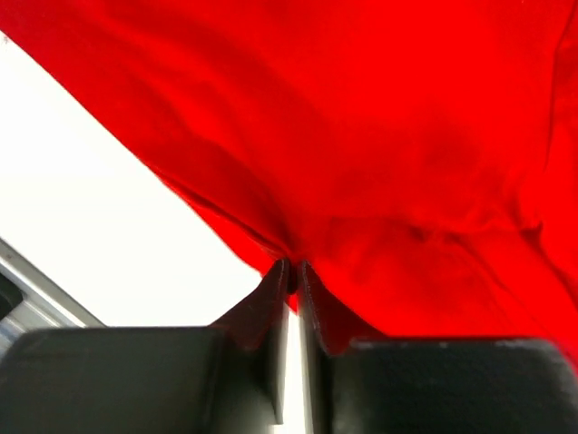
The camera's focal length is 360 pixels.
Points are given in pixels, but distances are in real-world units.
How far is the spot at pixel 50,321 from the spot at pixel 99,283? Answer in a sentence.
Measured in 3D, the distance from the spot at pixel 50,321 to the spot at pixel 99,283 is 0.062 meters.
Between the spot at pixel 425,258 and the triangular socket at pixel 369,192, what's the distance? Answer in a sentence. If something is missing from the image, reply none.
none
does the red cloth at pixel 379,162 exceed 0.073 meters in distance from the camera
If something is missing from the image, reply none.
yes
